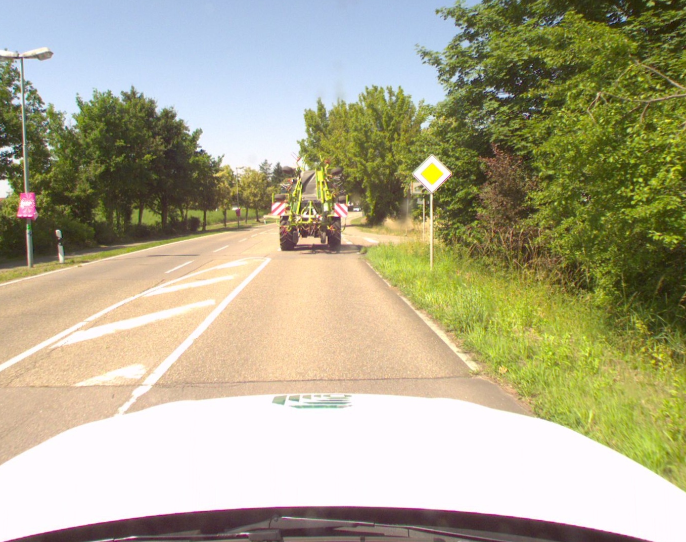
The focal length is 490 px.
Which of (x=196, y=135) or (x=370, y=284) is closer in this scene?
(x=370, y=284)

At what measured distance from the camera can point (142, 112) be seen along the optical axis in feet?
111

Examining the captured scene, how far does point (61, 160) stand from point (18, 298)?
22104 millimetres

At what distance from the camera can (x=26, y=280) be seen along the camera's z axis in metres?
11.1

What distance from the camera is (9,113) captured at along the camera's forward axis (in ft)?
62.6

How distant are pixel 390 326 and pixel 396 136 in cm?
3642

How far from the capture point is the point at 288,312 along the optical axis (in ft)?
24.4

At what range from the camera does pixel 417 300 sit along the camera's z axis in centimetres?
791

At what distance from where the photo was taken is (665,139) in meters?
4.60

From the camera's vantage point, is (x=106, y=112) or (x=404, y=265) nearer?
(x=404, y=265)

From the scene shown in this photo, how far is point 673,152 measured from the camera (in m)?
4.67

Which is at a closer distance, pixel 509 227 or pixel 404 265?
pixel 509 227

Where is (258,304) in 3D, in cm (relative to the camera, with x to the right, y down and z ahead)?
(-140, 52, 799)

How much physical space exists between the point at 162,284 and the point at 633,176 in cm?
879

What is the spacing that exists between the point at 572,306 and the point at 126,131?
106 ft

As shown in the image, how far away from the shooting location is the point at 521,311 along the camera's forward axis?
7017 millimetres

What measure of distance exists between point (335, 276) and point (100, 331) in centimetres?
594

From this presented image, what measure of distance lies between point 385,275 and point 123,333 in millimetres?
5847

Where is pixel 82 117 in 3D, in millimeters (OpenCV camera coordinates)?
(-17222, -9890, 29954)

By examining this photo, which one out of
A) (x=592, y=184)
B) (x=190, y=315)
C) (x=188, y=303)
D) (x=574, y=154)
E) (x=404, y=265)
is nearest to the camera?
(x=574, y=154)

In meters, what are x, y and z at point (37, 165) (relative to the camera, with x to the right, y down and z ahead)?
(-14.39, -4.82, 21.46)

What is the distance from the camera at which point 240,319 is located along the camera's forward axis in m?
6.94

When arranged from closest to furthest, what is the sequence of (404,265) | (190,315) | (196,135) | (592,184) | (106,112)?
(592,184) → (190,315) → (404,265) → (106,112) → (196,135)
